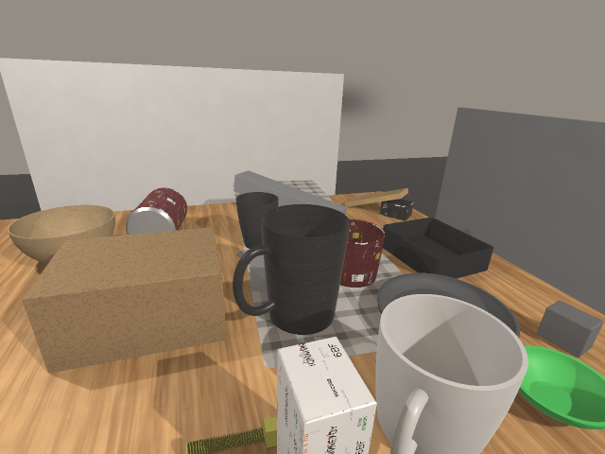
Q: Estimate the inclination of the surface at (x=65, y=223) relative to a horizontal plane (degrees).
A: 67
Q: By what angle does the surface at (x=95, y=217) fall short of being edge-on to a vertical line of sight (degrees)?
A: 15
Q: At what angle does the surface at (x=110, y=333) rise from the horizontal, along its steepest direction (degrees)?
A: 90
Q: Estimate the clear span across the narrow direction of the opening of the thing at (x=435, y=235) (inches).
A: 4.2
